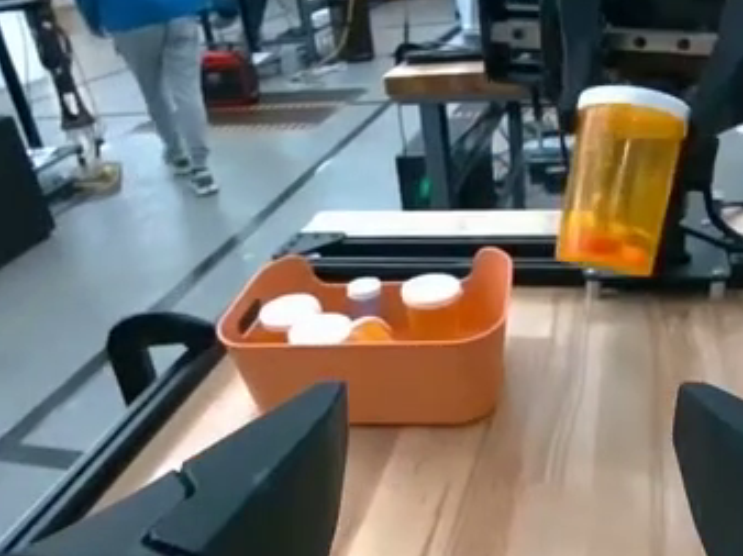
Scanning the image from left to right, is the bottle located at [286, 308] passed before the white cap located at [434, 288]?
yes
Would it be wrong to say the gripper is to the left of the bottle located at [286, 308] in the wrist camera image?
yes
